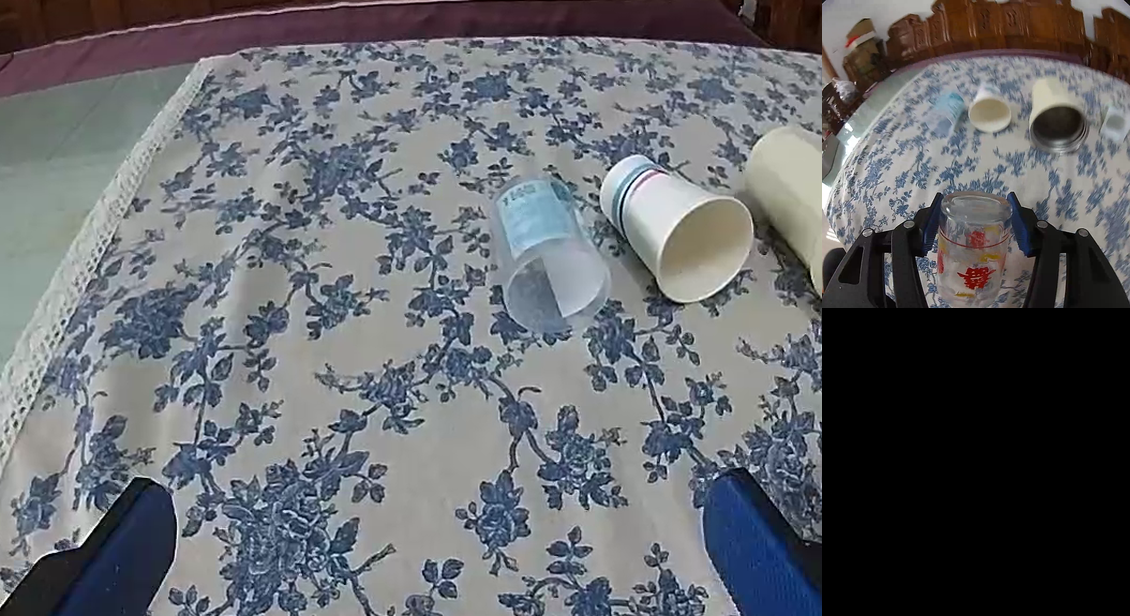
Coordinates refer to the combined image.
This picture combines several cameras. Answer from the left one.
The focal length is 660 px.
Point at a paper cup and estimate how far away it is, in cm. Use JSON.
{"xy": [680, 231], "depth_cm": 35.5}
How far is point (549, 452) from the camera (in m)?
0.306
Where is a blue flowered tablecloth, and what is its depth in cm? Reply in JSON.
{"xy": [337, 423], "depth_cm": 32.2}
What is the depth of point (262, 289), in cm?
40.0
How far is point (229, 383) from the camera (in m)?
0.342
